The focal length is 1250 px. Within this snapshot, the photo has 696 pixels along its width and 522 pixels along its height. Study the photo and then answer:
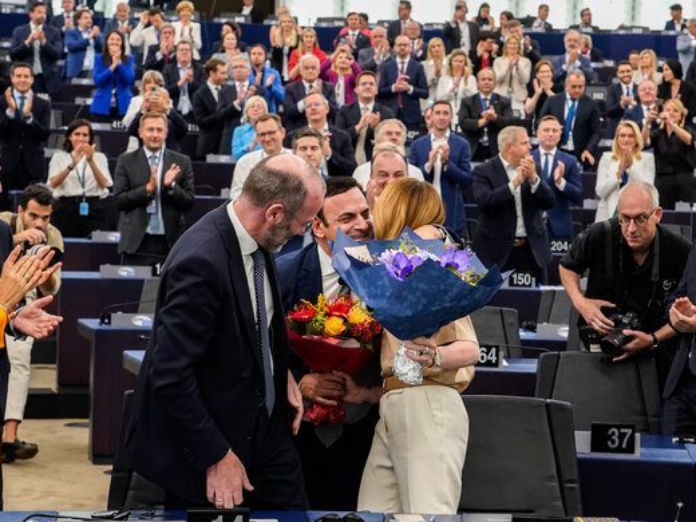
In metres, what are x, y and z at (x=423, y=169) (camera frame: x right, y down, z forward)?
(0.50, -0.61, 8.26)

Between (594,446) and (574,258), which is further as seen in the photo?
(574,258)

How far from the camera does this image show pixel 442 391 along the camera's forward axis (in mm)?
3157

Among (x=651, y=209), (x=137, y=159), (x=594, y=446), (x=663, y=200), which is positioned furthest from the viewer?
(x=663, y=200)

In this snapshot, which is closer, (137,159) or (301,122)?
(137,159)

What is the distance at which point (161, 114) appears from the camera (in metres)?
8.06

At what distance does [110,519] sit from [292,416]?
70 cm

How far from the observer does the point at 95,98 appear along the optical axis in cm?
1243

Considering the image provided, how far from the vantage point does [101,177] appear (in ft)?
29.2

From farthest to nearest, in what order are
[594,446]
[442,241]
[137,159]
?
[137,159], [594,446], [442,241]

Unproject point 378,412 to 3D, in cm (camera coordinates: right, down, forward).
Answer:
(8, 42, 346)

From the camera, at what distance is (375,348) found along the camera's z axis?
3.31 meters

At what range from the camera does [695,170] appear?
38.6ft

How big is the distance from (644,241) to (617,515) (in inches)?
48.8

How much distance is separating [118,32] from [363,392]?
10374mm

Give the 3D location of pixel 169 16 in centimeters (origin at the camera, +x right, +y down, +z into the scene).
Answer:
(-248, -339, 1739)

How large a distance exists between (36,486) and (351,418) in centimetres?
256

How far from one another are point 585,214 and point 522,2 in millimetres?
14020

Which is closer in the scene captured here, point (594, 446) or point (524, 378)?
point (594, 446)

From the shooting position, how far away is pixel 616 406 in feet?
14.4

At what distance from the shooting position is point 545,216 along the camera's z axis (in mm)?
8678

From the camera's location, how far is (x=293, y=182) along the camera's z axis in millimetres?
2941

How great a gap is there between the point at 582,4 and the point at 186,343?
21.2m
